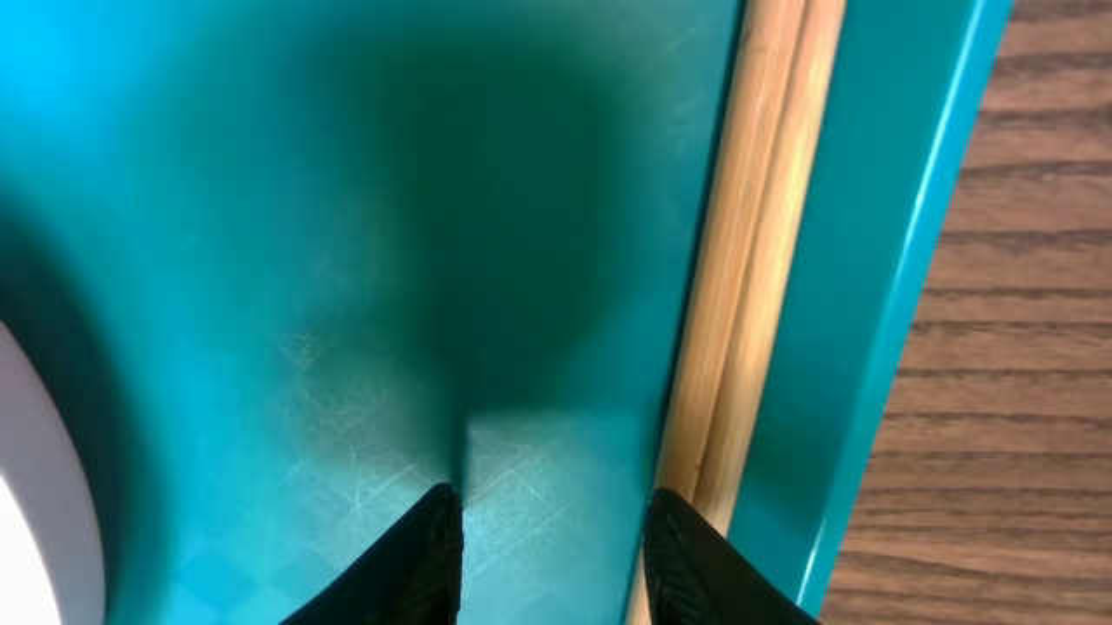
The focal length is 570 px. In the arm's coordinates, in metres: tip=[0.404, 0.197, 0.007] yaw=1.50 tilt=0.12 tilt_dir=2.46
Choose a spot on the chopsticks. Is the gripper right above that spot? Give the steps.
Chopsticks: pixel (751, 261)
Spot straight below the gripper: (546, 483)
Gap right in the image ≈ 0.031 m
Gap up in the image ≈ 0.042 m
Image right, in the arm's axes = (cos(yaw), sin(yaw)) = (cos(1.50), sin(1.50)) = (0.071, 0.997)
Image up, in the arm's axes = (-sin(yaw), cos(yaw)) = (-0.997, 0.071)
Move = gap right × image right + gap up × image up = 0.031 × (0.071, 0.997) + 0.042 × (-0.997, 0.071) = (-0.040, 0.034) m
New position = tip + move = (0.404, 0.197) + (-0.040, 0.034) = (0.364, 0.231) m
Distance to move = √((-0.040)² + 0.034²) = 0.052 m
Lined up (within 0.02 m)? 0.052 ≥ 0.02, so no
